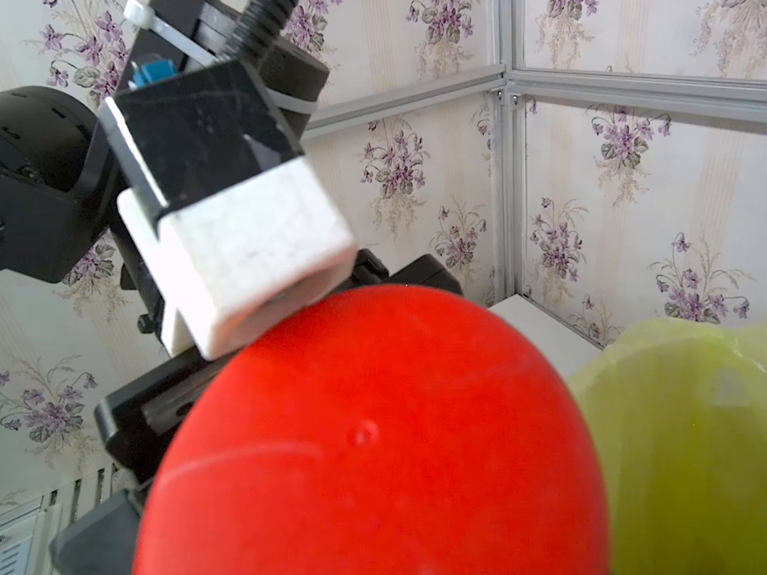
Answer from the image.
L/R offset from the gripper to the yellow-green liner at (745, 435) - right 225 millimetres
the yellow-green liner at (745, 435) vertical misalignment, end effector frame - down 140 millimetres
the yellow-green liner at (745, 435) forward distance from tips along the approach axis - 142 millimetres
